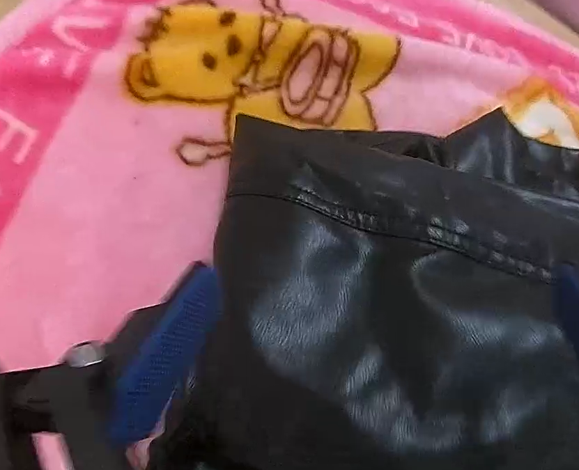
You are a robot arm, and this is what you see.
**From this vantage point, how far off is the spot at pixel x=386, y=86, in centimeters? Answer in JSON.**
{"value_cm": 33.7}

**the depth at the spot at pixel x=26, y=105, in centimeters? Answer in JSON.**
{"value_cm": 24.7}

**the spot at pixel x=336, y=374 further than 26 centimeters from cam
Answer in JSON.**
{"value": false}

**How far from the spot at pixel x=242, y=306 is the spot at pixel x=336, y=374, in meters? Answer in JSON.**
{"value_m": 0.048}

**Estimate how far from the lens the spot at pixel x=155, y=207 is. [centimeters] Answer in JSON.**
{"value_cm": 23.8}

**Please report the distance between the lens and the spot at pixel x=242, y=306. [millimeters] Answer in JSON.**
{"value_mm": 182}

